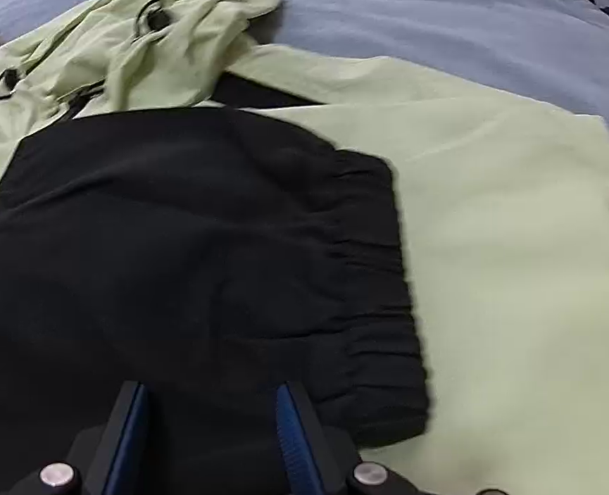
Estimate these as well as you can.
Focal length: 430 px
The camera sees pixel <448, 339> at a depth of 0.127m.
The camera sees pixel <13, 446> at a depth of 0.094m.
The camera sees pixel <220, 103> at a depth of 0.230m.
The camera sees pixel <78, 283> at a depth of 0.127m.
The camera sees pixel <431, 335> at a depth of 0.129m.
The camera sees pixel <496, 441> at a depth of 0.104m.
